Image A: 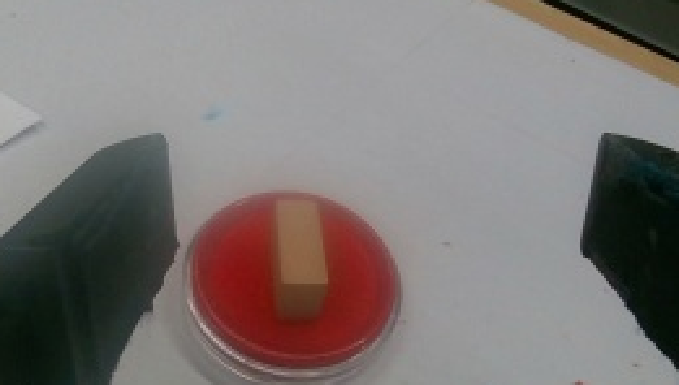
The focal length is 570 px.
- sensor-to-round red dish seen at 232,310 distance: 19.0 centimetres
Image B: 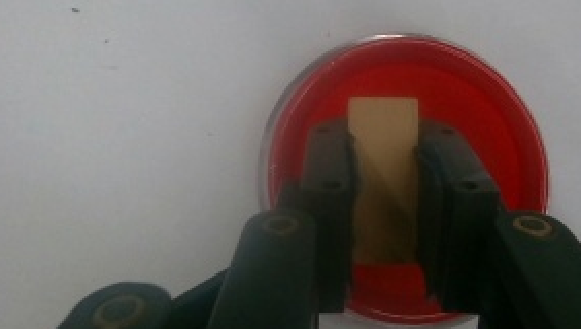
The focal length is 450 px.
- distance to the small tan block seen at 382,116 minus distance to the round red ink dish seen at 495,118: -2.5 centimetres
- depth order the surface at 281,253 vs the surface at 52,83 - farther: the surface at 52,83
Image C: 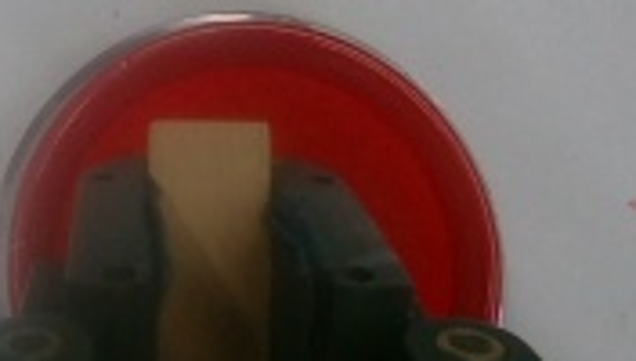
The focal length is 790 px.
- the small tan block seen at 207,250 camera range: 9.7 centimetres
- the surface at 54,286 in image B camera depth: 12.5 centimetres
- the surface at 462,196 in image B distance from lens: 7.3 centimetres
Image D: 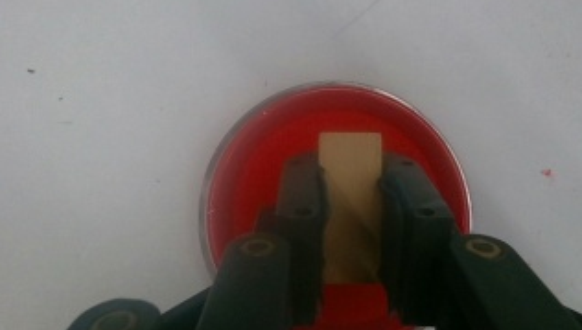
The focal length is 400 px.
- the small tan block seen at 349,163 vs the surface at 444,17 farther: the surface at 444,17
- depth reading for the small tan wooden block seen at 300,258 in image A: 18.2 centimetres
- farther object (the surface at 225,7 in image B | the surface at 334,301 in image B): the surface at 225,7 in image B
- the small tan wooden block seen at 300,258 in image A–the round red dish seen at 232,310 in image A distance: 3.0 centimetres
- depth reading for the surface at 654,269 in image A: 8.3 centimetres
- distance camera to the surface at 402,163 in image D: 9.5 centimetres
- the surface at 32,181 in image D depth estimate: 12.3 centimetres
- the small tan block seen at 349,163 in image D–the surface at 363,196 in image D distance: 0.9 centimetres
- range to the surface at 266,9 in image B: 13.3 centimetres
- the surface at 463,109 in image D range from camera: 13.5 centimetres
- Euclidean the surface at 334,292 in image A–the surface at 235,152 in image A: 9.4 centimetres
